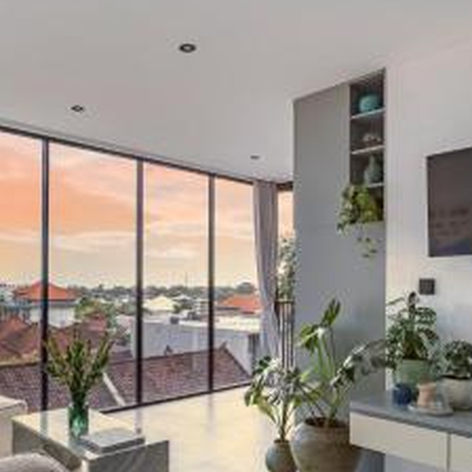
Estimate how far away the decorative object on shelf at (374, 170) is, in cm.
333.0
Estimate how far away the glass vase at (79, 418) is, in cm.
285.7
